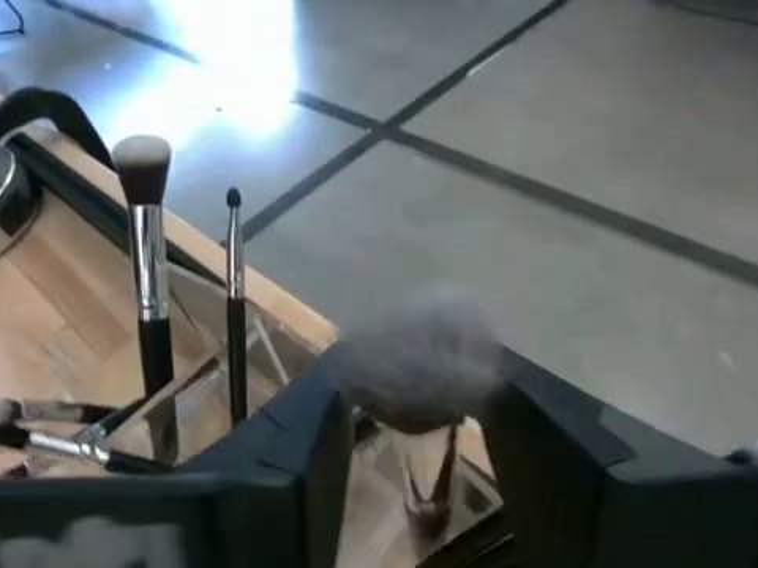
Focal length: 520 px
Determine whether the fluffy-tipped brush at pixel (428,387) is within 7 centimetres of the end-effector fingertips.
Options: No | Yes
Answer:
Yes
